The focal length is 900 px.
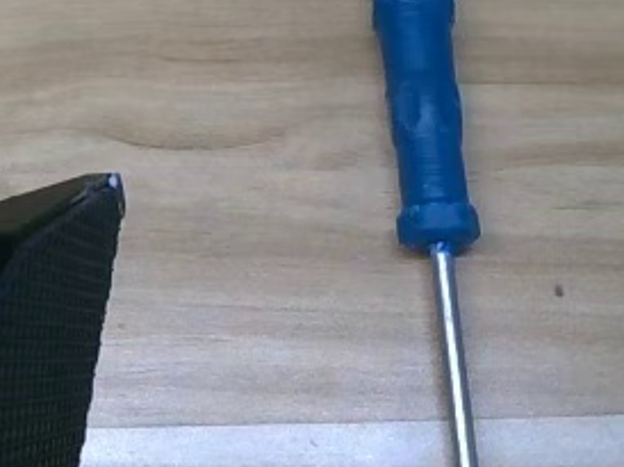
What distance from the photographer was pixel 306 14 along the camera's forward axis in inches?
9.07

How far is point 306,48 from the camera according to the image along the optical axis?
0.228 m

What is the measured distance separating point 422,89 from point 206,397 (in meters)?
0.084

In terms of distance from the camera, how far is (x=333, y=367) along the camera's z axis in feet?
0.673

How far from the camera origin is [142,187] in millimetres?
218

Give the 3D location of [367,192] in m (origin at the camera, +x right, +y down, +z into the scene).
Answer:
(0.014, -0.010, 0.216)

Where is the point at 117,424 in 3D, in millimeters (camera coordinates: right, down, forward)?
(-42, 41, 203)

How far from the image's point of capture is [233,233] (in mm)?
214

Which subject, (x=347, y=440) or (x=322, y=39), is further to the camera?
(x=322, y=39)

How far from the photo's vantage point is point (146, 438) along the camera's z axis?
20.2cm

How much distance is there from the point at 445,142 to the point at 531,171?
0.027 m

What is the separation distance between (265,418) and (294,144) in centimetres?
6.4

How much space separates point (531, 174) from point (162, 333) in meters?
0.094

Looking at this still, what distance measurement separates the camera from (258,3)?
23.1 cm

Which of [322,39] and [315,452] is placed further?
[322,39]

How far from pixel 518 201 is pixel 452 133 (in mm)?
25

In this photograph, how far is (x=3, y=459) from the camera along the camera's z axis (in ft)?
0.243

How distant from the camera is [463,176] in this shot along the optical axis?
0.671 ft

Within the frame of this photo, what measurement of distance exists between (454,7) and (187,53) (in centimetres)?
6.8

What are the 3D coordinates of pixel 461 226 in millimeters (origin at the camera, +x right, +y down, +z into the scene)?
(33, -2, 199)

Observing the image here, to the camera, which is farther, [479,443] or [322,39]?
[322,39]
